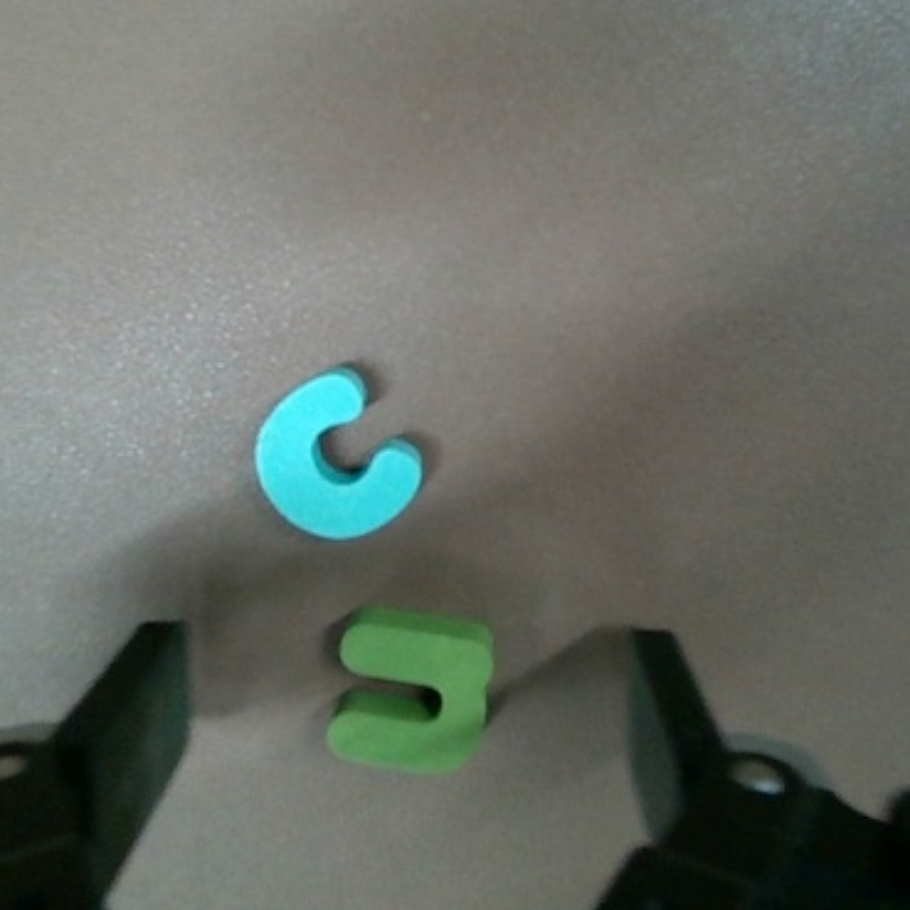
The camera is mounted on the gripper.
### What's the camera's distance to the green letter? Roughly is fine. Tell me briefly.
Looks like 6 in.

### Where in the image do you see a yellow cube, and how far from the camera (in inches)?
This image doesn't seem to have a yellow cube in it.

